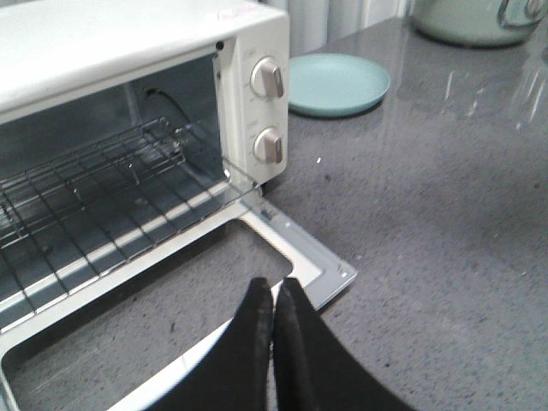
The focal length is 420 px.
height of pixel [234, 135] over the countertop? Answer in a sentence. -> Relative to the countertop, the height of pixel [234, 135] is 0.105 m.
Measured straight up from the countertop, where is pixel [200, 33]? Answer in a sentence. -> Measured up from the countertop, pixel [200, 33] is at 0.206 m.
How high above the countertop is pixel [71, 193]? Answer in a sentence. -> Pixel [71, 193] is 0.032 m above the countertop.
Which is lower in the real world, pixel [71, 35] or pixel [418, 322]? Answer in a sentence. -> The one that's lower is pixel [418, 322].
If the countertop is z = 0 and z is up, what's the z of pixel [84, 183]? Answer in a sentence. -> Relative to the countertop, the height of pixel [84, 183] is 0.032 m.
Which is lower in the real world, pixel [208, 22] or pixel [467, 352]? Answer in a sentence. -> The one that's lower is pixel [467, 352].
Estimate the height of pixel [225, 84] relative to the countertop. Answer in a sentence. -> Relative to the countertop, the height of pixel [225, 84] is 0.159 m.
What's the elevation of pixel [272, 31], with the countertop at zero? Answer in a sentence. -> Relative to the countertop, the height of pixel [272, 31] is 0.196 m.
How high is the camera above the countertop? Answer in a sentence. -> The camera is 0.323 m above the countertop.
